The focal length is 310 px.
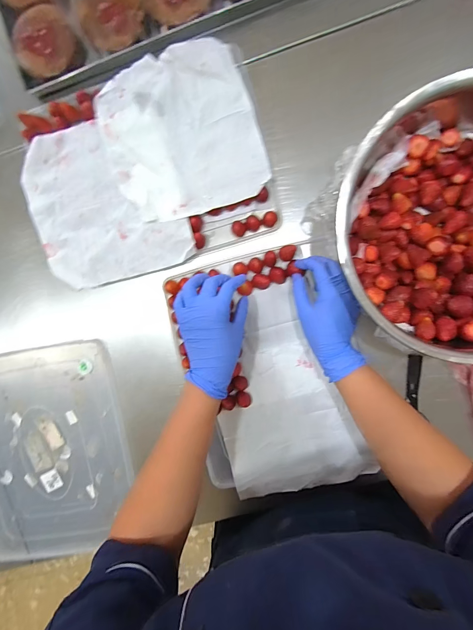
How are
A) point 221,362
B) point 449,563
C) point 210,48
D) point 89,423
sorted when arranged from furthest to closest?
point 89,423, point 210,48, point 221,362, point 449,563

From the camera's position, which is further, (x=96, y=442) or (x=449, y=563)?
(x=96, y=442)

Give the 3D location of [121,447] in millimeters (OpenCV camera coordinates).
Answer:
(-189, 217, 512)

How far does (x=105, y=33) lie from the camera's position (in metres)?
0.44

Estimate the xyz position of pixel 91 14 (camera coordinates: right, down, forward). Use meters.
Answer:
(-0.206, -0.427, 0.443)

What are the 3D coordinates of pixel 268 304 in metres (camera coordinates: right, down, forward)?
(0.049, -0.016, 0.482)

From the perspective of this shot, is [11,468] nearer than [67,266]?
No

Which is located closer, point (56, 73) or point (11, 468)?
point (56, 73)

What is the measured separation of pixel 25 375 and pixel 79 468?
17.9 cm

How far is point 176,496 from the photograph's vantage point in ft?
1.21

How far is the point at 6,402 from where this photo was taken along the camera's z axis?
0.52 meters

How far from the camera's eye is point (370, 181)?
1.368ft

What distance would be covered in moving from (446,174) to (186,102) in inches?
14.65

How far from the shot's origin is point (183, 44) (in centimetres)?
43.4

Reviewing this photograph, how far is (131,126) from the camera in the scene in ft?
1.46

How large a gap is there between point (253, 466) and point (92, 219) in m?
0.46

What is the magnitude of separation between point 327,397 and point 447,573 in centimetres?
26.5

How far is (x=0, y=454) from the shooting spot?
1.735 ft

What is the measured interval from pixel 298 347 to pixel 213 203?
25.3 cm

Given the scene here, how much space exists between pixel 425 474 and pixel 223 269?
367mm

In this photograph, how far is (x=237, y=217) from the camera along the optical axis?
18.94 inches

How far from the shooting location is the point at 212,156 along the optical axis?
447mm

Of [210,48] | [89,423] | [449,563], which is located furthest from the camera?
[89,423]
